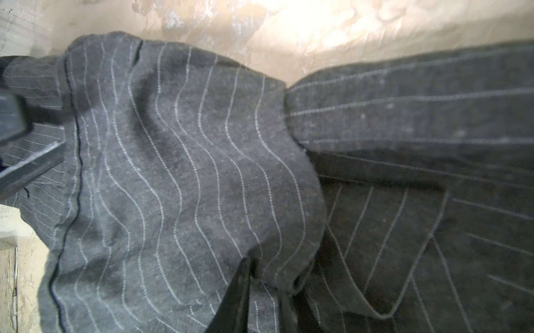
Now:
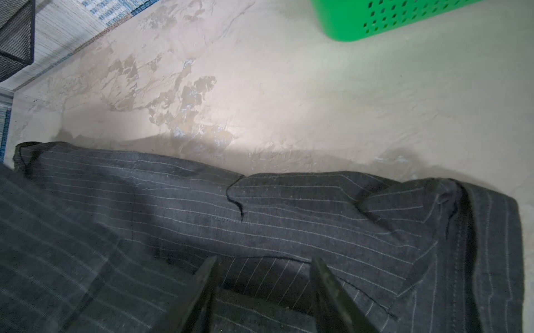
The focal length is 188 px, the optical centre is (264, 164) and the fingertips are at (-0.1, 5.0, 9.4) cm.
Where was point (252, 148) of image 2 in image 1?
[307, 29]
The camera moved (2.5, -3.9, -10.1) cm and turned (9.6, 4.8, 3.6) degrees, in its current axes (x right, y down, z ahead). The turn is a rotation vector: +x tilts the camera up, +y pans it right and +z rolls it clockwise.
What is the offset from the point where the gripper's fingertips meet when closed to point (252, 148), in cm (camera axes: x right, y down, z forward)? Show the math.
In image 1: (307, 29)
Lens distortion: small
Without the rotation = (307, 29) rotated by (-9.6, -4.8, -3.6) degrees = (281, 72)
Parallax in y = 72 - 148 = -76 px
Pixels from centre = 72 - 164 = -92 px
Depth = (focal length * move down - pixels from centre * move ahead) / parallax = (188 * (-3.9) - (-92) * (-10.1)) / (-76) = (-733.2 - 929.2) / (-76) = -1662.4 / (-76) = 21.9 cm
Right of the camera: about -1.4 cm
Down from the camera: about -1.7 cm
From the fingertips = (right, down, depth) - fingertips = (-1.4, -1.7, 21.9) - (-0.1, 5.0, 9.4) = (-1.3, -6.7, 12.5) cm
Between the fingers? no
